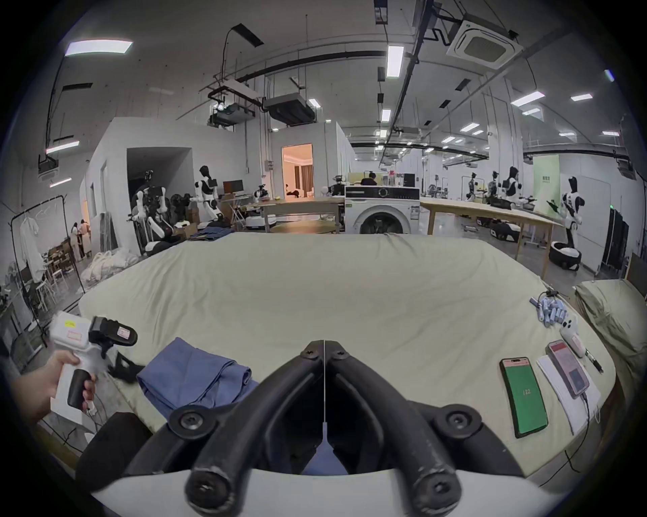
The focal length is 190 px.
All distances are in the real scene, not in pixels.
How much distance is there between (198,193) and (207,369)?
403.8cm

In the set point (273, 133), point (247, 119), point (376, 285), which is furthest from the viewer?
point (273, 133)

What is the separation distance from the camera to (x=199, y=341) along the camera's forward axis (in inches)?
12.74

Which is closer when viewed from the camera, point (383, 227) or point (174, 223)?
point (383, 227)

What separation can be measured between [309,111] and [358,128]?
3.15 m

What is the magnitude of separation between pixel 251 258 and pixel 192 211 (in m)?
4.69

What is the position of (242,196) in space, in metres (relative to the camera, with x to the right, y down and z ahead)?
(-2.323, -1.799, 5.004)

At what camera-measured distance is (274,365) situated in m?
0.29

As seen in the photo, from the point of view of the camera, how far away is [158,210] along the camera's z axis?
7.682ft

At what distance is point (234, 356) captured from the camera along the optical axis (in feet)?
0.97

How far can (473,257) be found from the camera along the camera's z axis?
66.3 centimetres

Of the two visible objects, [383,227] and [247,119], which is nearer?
[383,227]

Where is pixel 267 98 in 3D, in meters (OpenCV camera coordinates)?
(-1.854, -5.327, 4.740)

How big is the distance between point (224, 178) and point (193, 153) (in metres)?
1.33

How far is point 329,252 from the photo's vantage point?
80.3cm

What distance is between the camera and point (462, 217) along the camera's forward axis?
500.4cm

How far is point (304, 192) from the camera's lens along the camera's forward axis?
6.71m

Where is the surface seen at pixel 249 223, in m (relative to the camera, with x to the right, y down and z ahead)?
(-1.631, -0.771, 3.968)

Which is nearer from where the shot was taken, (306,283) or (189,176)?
(306,283)

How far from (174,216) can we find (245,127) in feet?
12.34

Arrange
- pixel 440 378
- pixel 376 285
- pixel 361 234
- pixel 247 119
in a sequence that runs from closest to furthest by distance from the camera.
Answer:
pixel 440 378 → pixel 376 285 → pixel 361 234 → pixel 247 119

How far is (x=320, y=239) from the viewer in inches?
40.69

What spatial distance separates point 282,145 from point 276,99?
1924mm
